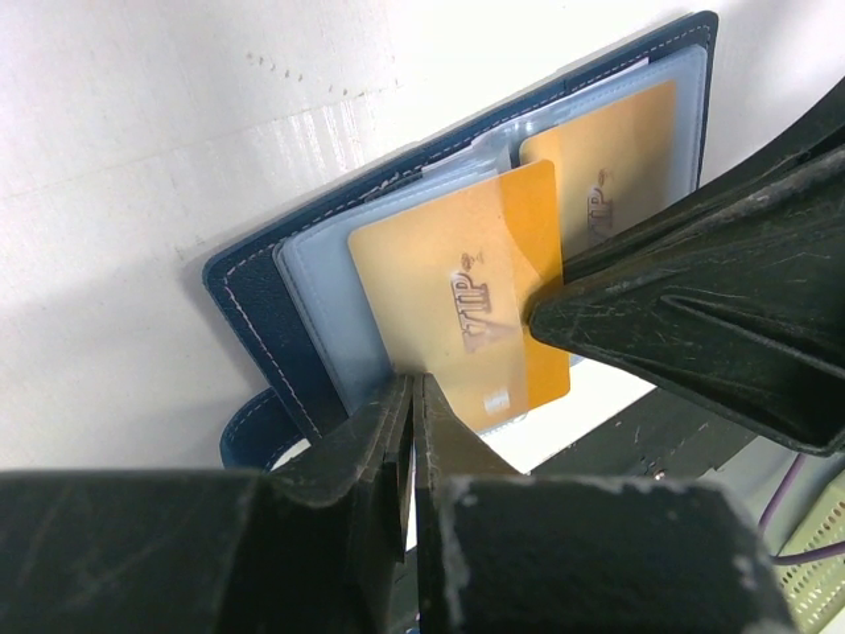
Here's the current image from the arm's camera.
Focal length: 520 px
**Question:** Length of the straight line joining the thin tan credit card at x=450, y=270 and the card holder at x=242, y=278?
**Answer:** approximately 5cm

**Question:** Width of the thin tan credit card at x=450, y=270 please.
**Answer:** approximately 5cm

**Question:** the thin tan credit card at x=450, y=270 vs the card holder at x=242, y=278, which is further away
**Answer:** the thin tan credit card

